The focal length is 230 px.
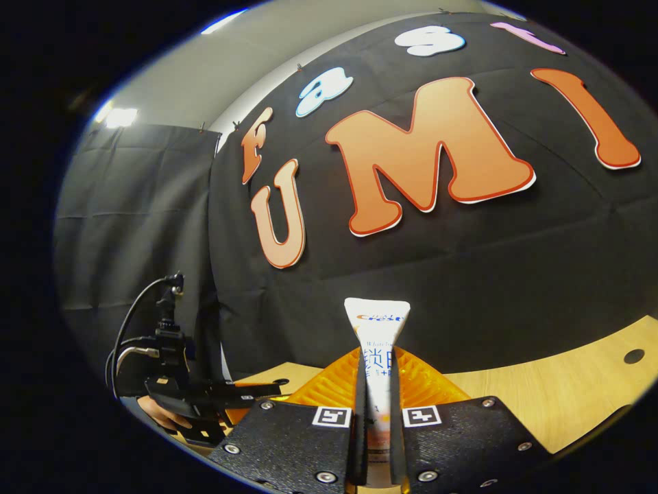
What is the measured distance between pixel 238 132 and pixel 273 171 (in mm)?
568

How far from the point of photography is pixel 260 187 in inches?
27.72

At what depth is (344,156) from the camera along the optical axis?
436 mm

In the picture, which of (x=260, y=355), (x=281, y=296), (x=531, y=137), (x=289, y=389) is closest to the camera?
(x=531, y=137)

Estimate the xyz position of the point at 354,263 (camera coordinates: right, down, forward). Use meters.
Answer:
(0.051, 0.037, 0.448)

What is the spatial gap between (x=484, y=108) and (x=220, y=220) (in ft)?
3.186

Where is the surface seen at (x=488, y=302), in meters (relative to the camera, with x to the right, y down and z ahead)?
(0.253, 0.104, 0.277)

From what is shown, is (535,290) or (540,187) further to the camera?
(535,290)

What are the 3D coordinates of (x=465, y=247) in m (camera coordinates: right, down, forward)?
(0.210, -0.001, 0.296)

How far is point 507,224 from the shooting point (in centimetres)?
24.5

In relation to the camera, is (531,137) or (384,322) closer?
(384,322)

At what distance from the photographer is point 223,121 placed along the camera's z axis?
106.1cm

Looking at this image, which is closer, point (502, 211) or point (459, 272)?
point (502, 211)

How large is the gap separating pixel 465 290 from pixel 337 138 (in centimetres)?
44.3

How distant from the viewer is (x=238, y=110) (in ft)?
3.298

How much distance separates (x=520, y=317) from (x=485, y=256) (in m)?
0.140

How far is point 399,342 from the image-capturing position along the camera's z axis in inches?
15.58

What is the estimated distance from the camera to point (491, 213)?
0.854 feet

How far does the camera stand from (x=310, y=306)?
0.559m

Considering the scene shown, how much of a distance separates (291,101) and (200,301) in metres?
0.908

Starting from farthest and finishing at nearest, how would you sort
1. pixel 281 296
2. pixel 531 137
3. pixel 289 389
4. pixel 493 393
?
1. pixel 281 296
2. pixel 289 389
3. pixel 493 393
4. pixel 531 137

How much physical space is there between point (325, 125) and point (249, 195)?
0.420 meters

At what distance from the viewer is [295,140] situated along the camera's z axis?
0.568 meters
